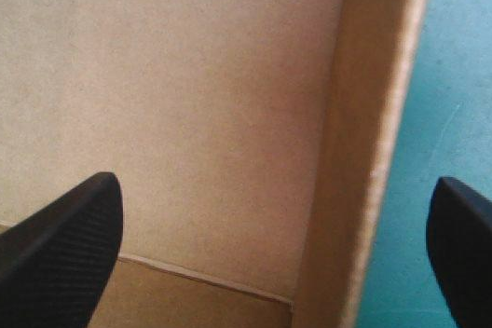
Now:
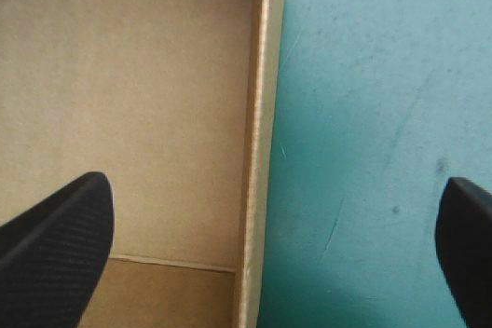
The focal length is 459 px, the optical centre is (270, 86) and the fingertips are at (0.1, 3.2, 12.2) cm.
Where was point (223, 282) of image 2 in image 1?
[273, 314]
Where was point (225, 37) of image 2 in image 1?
out of view
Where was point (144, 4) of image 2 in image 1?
out of view
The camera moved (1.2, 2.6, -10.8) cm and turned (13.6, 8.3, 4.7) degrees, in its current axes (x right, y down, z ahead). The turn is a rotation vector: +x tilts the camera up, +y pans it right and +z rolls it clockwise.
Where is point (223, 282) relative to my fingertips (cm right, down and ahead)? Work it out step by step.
In image 1: (273, 314)
Lens distortion: small
Without the rotation = (273, 314) rotated by (-13.6, -8.3, -4.7) degrees = (228, 476)
Disparity in y = 476 - 282 = 194 px
Pixels from centre = 476 - 86 = 390 px
Depth = (focal length * move down - pixels from centre * move ahead) / disparity = (459 * 2.6 - 390 * (-10.8)) / 194 = (1193.4 - (-4212)) / 194 = 5405.4 / 194 = 27.9 cm
Right of the camera = (x - centre x) * depth / focal length = (223 - 270) * 27.9 / 459 = -2.9 cm
Down from the camera = (y - centre y) * depth / focal length = (282 - 86) * 27.9 / 459 = 11.9 cm
Offset = (right, down, depth) - fingertips = (-2.9, 11.9, 27.9) - (0.1, 3.2, 12.2) = (-3.0, 8.7, 15.7) cm
Is that point where the fingertips would close? no
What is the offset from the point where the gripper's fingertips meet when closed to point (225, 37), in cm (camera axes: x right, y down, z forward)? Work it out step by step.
In image 1: out of view, so can't triangulate
Depth ~ 28.7 cm
Right of the camera = (x - centre x) * depth / focal length = (225 - 270) * 28.7 / 459 = -2.8 cm
Down from the camera = (y - centre y) * depth / focal length = (37 - 86) * 28.7 / 459 = -3.1 cm
Offset = (right, down, depth) - fingertips = (-2.8, -3.1, 28.7) - (0.1, 3.2, 12.2) = (-2.9, -6.3, 16.5) cm
Is that point where the fingertips would close? no
